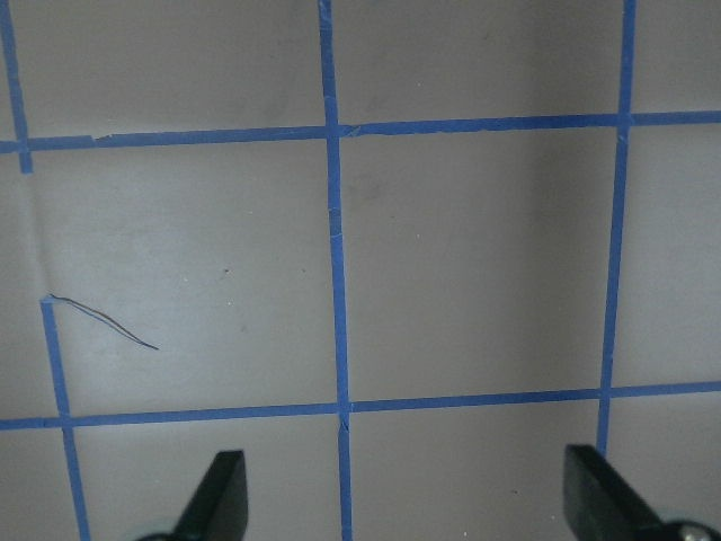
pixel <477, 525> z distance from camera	0.503 meters
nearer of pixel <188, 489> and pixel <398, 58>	pixel <398, 58>
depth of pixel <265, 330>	0.455 meters
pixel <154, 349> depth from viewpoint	0.455 meters
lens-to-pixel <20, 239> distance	0.430 meters
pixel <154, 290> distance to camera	0.444 meters
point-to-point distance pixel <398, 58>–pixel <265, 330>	0.250 meters
